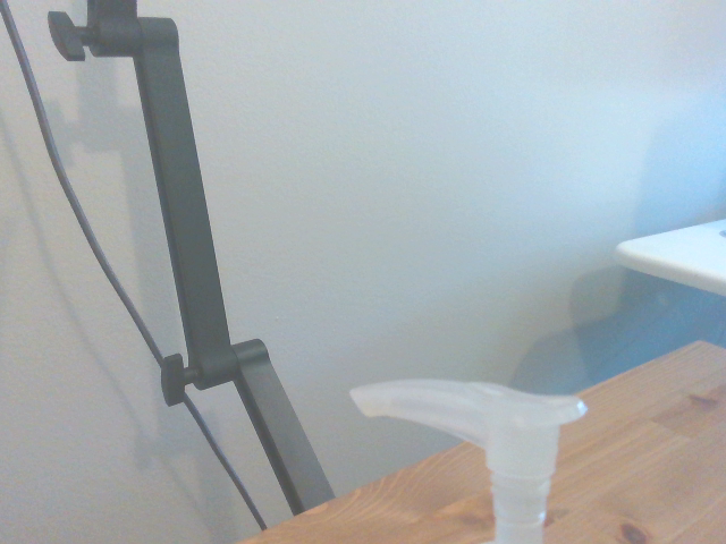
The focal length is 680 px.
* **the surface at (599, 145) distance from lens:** 90 cm
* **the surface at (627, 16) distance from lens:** 86 cm
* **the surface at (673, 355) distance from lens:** 62 cm
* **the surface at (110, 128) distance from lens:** 54 cm
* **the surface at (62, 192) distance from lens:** 53 cm
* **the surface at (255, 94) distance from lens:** 60 cm
